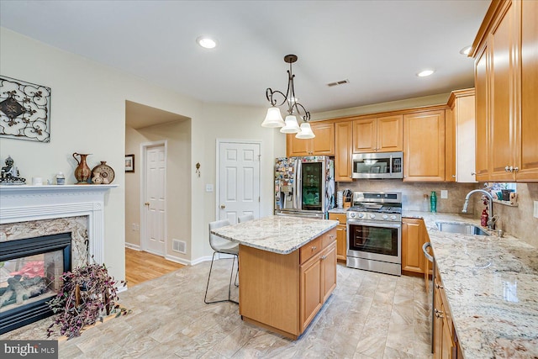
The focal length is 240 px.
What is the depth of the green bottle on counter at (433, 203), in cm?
358.6
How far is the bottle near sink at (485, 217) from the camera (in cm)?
246.5
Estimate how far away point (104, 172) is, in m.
2.697
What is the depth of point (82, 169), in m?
2.513
